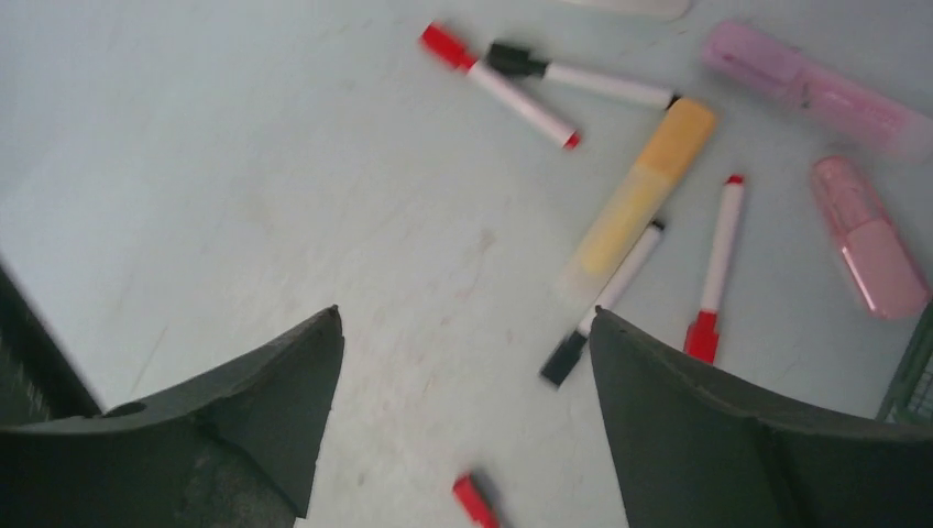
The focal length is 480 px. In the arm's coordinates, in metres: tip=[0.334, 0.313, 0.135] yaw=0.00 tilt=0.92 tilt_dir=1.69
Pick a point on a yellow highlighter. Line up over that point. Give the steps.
Yellow highlighter: at (688, 125)
Spot straight below the gripper: (500, 297)
Offset right in the picture ≈ 0.097 m
Offset up in the picture ≈ 0.088 m
Picture right, in the arm's axes = (cos(yaw), sin(yaw)) = (cos(0.00), sin(0.00)) = (1.000, 0.000)
Picture up, in the arm's axes = (-sin(yaw), cos(yaw)) = (0.000, 1.000)
Move = offset right · picture right + offset up · picture up = 0.097 · (1.000, 0.000) + 0.088 · (0.000, 1.000) = (0.097, 0.088) m
Goal = tip + move = (0.334, 0.313) + (0.097, 0.088) = (0.431, 0.401) m
Length of the move = √(0.097² + 0.088²) = 0.131 m
Already lined up (within 0.02 m)? 0.131 ≥ 0.02, so no
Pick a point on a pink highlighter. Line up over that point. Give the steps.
Pink highlighter: at (743, 52)
Spot straight below the gripper: (500, 297)
Offset right in the picture ≈ 0.124 m
Offset up in the picture ≈ 0.125 m
Picture right, in the arm's axes = (cos(yaw), sin(yaw)) = (cos(0.00), sin(0.00)) = (1.000, 0.000)
Picture up, in the arm's axes = (-sin(yaw), cos(yaw)) = (0.000, 1.000)
Move = offset right · picture right + offset up · picture up = 0.124 · (1.000, 0.000) + 0.125 · (0.000, 1.000) = (0.124, 0.125) m
Goal = tip + move = (0.334, 0.313) + (0.124, 0.125) = (0.458, 0.438) m
Length of the move = √(0.124² + 0.125²) = 0.176 m
Already lined up (within 0.02 m)? 0.176 ≥ 0.02, so no
